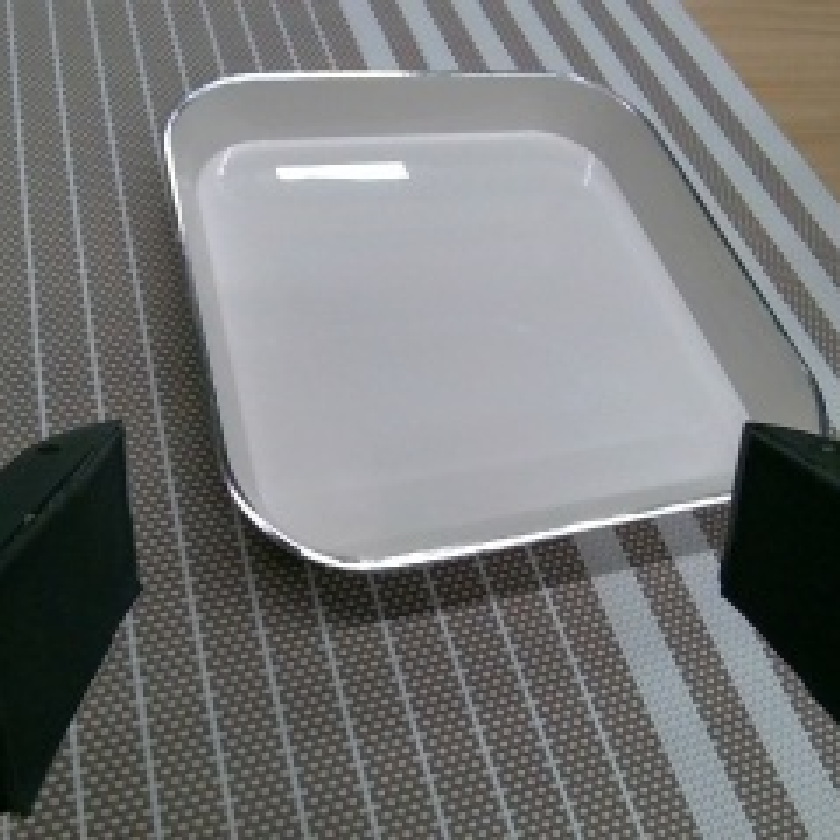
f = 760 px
I need the width of the plate. I need it in millimetres. Number only. 150
I want to know how far the plate is from the camera. I need it in millimetres. Number only. 206
